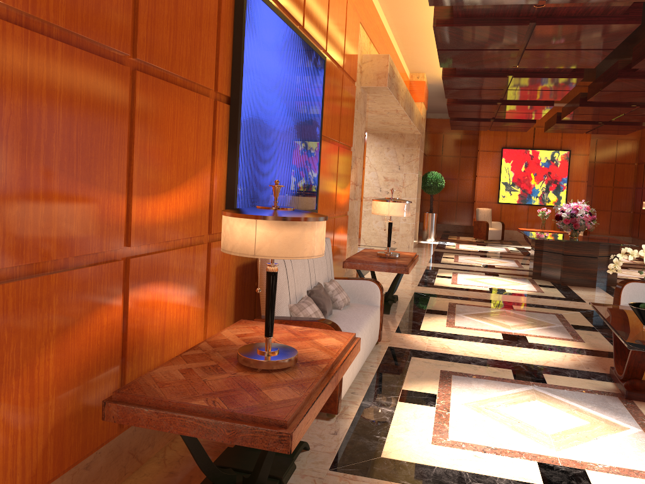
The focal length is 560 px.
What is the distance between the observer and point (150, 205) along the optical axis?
8.29ft

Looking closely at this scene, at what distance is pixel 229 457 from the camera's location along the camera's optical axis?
8.54 ft

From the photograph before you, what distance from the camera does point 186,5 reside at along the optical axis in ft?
8.90

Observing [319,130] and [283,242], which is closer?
[283,242]

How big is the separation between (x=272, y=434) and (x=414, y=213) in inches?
467

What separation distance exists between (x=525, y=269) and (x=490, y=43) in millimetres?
5230

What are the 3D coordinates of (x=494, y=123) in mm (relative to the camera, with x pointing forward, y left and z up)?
(14880, -4593, 2553)

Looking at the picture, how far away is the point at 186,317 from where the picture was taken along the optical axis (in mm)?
2948

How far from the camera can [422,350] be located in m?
4.92

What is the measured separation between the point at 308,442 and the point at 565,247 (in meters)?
7.23

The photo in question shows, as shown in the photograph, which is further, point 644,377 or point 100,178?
point 644,377

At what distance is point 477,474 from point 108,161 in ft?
7.52

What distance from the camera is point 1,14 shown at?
1.69 m

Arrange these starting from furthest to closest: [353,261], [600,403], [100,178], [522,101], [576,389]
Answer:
[522,101], [353,261], [576,389], [600,403], [100,178]

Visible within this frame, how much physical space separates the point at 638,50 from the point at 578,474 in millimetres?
6665

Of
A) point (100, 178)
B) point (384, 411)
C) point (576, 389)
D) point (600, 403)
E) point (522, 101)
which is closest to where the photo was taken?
point (100, 178)

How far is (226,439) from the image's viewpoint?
6.26 ft

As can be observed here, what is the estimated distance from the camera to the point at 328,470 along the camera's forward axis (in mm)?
2759

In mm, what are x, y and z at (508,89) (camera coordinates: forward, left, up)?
(9916, -3296, 2317)

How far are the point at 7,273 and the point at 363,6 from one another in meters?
6.26

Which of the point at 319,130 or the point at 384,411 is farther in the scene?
the point at 319,130

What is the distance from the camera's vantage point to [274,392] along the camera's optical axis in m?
2.12

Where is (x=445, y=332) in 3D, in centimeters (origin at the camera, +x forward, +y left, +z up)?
(559, -123, -113)
